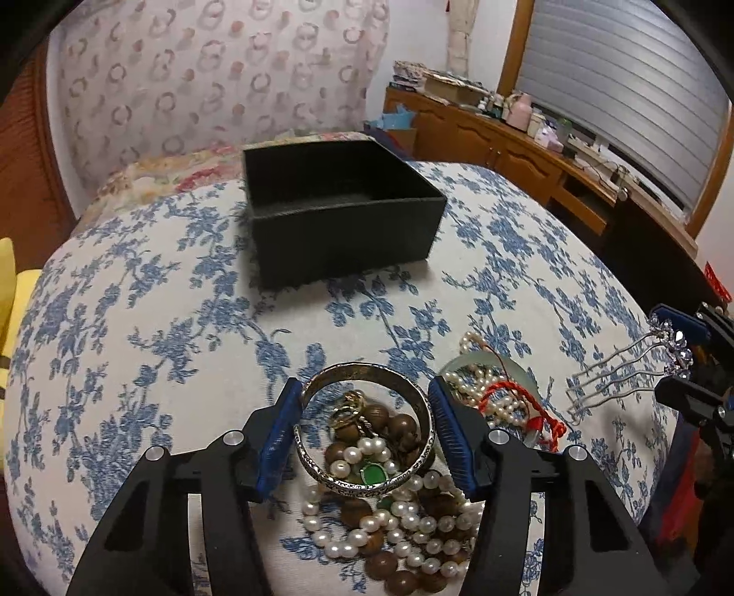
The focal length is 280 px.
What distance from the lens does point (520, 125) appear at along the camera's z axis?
1178 millimetres

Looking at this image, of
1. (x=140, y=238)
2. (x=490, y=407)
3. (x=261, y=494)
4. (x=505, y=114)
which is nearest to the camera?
(x=261, y=494)

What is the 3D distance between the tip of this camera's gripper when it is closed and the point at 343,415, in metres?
0.018

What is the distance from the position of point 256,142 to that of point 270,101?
1.066 ft

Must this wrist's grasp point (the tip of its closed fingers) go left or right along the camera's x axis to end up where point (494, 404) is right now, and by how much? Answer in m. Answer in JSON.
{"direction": "right", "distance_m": 0.071}

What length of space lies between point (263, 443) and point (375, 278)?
14.3 centimetres

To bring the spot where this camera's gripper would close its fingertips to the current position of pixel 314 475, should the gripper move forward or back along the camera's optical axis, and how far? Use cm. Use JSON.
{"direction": "back", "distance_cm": 3.8}

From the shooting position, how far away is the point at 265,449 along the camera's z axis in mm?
73

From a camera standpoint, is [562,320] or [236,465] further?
[562,320]

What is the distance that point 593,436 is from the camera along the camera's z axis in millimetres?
135

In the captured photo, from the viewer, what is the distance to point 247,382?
13.7cm

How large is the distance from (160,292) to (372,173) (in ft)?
0.709

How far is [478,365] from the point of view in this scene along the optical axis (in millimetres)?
158

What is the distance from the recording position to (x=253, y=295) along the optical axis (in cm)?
17.5

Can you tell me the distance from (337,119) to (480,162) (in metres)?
1.126

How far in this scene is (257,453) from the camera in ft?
0.233

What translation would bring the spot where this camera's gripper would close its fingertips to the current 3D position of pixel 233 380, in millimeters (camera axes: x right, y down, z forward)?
(-71, 2, 6)

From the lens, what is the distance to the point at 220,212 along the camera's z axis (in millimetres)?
232

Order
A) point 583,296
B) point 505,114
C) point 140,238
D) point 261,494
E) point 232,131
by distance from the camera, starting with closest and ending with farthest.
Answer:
point 261,494 < point 140,238 < point 583,296 < point 505,114 < point 232,131

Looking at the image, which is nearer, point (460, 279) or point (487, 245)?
point (460, 279)

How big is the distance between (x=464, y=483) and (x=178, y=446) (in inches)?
5.15

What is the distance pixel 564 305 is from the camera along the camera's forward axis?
21.4cm

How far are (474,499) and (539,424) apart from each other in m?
0.095

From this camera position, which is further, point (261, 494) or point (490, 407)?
point (490, 407)

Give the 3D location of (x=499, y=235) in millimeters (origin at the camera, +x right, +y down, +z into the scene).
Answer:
(139, -80, 265)

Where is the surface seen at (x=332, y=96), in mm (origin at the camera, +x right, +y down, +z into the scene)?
(-244, -1546, 1584)

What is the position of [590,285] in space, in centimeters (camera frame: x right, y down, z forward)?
(25.2, -3.0, 24.5)
